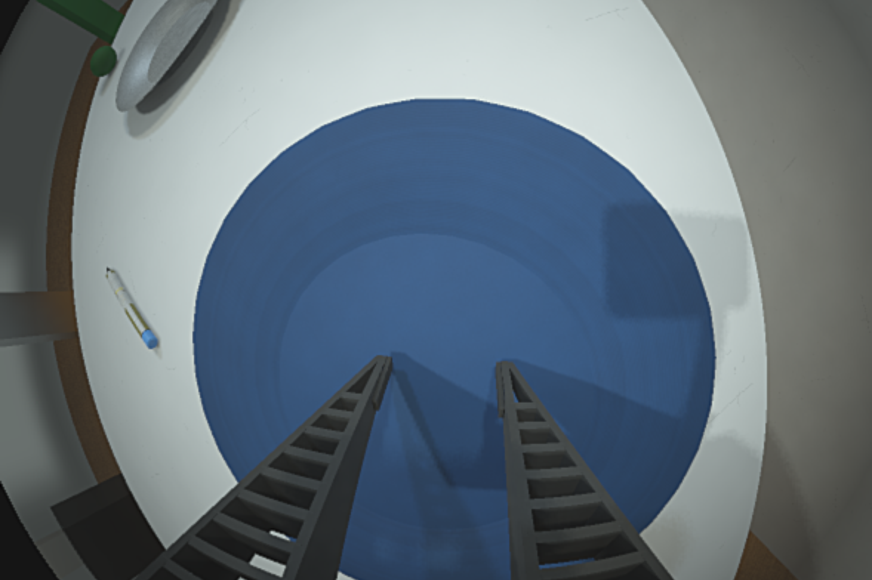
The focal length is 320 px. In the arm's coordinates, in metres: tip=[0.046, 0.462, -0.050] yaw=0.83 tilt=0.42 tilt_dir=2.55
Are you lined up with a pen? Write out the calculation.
Pen: at (131, 311)
Where the gripper would land: (445, 361)
Error right in the picture ≈ -0.235 m
Error up in the picture ≈ 0.001 m
Picture right, in the arm's axes = (cos(yaw), sin(yaw)) = (cos(0.83), sin(0.83)) = (0.675, 0.738)
Picture up, in the arm's axes = (-sin(yaw), cos(yaw)) = (-0.738, 0.675)
Move = error right × picture right + error up × picture up = -0.235 × (0.675, 0.738) + 0.001 × (-0.738, 0.675) = (-0.159, -0.173) m
Target = tip + move = (0.046, 0.462) + (-0.159, -0.173) = (-0.113, 0.289) m
Length of the move = √((-0.159)² + (-0.173)²) = 0.235 m
Lined up (within 0.02 m)? 0.235 ≥ 0.02, so no
